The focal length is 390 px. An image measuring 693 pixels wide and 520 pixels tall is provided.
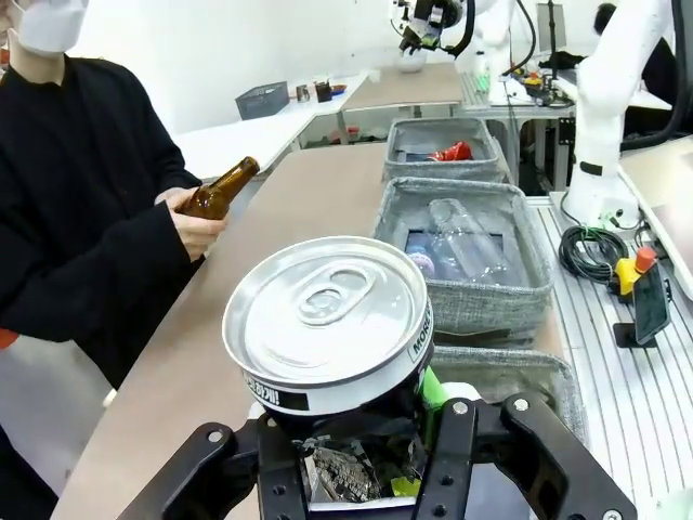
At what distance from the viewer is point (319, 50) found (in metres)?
2.96

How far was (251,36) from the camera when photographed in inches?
99.84

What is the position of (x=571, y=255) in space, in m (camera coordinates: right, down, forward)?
(0.469, -0.023, 0.732)

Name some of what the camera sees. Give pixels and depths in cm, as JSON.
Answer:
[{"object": "crushed black can", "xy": [326, 326], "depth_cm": 10.3}]

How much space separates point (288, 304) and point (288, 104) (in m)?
2.12

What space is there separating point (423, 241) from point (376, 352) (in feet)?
1.82

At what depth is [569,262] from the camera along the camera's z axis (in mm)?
734

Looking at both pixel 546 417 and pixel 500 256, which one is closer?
pixel 546 417

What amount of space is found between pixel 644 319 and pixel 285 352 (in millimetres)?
640

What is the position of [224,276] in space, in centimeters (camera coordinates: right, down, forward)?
(-21.4, 1.9, 66.2)

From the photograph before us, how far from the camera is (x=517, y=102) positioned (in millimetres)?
1662

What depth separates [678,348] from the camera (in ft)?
1.68

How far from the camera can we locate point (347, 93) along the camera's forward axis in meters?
2.02

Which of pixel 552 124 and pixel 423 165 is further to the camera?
pixel 552 124

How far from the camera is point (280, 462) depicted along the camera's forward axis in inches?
3.50

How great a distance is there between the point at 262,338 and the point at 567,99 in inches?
82.62

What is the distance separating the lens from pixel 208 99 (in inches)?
85.88

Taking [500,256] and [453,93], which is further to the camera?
[453,93]
